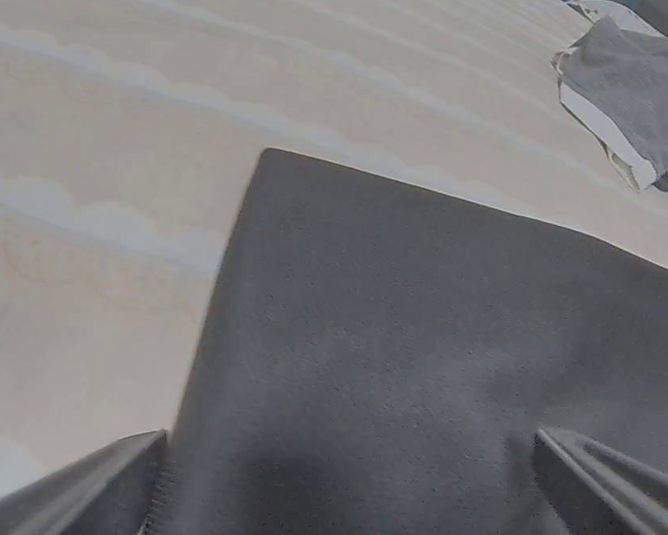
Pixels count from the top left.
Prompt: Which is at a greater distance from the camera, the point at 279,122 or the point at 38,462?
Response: the point at 279,122

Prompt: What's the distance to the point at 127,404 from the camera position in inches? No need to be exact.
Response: roughly 4 inches

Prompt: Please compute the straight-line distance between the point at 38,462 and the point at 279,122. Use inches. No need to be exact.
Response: roughly 6 inches

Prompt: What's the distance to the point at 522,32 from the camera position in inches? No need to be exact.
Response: roughly 19 inches

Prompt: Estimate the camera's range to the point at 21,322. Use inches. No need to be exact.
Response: roughly 4 inches

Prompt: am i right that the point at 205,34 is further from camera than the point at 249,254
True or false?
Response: true

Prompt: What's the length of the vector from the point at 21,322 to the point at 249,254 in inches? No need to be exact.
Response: roughly 3 inches

